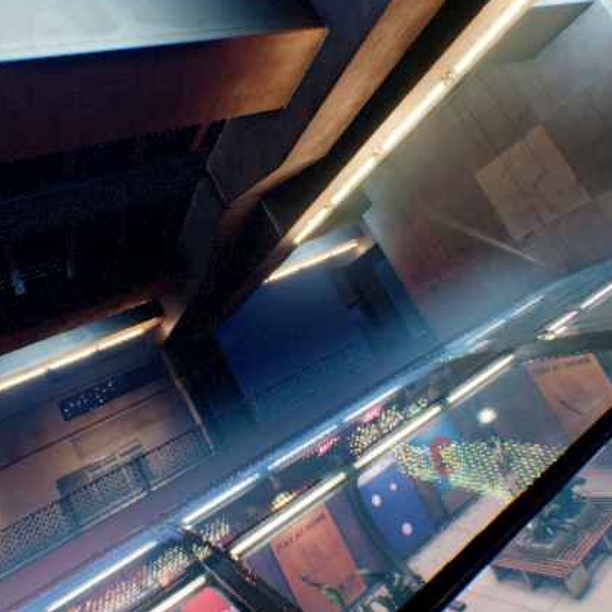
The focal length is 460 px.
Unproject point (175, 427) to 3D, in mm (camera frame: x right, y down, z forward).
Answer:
(-10543, 9725, 36055)

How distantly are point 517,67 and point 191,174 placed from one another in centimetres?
1145

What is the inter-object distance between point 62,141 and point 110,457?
31419 mm

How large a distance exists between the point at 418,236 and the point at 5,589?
20.3m

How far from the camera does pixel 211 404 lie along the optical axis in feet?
86.5

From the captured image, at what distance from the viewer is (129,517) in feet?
48.5

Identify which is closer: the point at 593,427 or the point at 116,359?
the point at 593,427

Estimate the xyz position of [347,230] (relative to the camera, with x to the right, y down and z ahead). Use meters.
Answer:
(2.46, -4.71, 29.52)

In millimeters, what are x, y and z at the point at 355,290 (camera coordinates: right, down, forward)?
(3367, -1146, 34220)

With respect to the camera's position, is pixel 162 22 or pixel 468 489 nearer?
pixel 162 22

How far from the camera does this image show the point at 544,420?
2050 centimetres

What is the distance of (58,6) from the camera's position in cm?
619

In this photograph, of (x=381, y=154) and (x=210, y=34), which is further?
(x=381, y=154)

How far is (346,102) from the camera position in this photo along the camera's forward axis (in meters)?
9.79

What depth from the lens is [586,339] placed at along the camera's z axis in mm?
8669

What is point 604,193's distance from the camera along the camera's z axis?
15816 mm

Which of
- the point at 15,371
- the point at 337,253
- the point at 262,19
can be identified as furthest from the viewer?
the point at 337,253

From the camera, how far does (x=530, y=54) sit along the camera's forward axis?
15.4 meters

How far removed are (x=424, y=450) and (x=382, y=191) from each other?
12.0 meters

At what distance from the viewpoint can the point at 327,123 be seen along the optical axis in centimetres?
1026

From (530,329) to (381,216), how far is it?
836 centimetres

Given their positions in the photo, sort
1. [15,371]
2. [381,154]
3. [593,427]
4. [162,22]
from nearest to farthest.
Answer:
[593,427]
[162,22]
[381,154]
[15,371]

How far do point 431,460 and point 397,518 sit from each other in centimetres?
304
